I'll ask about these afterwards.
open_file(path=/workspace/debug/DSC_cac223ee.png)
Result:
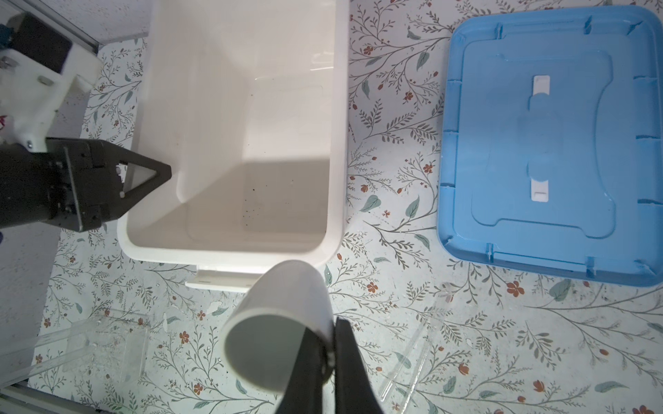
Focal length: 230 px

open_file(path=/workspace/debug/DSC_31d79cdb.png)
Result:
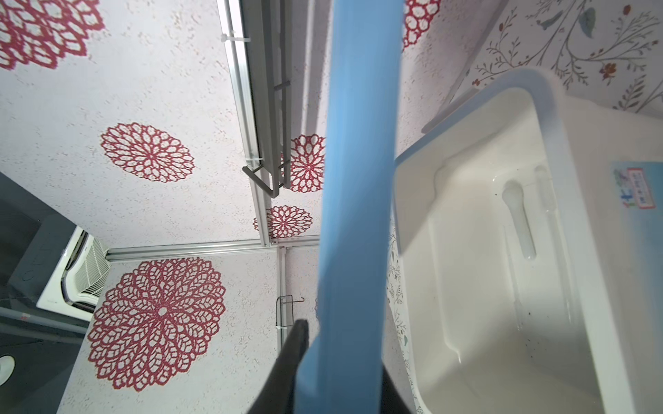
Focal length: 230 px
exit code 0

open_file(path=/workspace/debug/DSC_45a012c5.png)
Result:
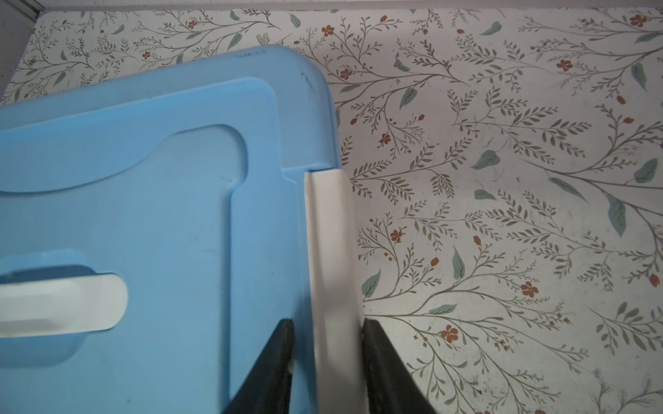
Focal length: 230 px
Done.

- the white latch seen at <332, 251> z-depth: 10 cm
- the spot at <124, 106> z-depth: 13 cm
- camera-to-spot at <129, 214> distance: 12 cm
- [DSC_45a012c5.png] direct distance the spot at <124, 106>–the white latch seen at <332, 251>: 14 cm
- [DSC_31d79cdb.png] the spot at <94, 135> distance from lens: 47 cm
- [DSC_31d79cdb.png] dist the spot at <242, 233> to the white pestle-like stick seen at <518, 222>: 78 cm
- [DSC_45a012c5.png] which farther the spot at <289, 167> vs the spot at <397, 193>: The spot at <397, 193>
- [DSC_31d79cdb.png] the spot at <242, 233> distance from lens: 84 cm
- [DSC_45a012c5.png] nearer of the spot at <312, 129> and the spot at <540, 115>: The spot at <312, 129>
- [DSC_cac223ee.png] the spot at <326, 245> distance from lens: 20 cm
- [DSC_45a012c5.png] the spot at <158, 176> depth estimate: 12 cm
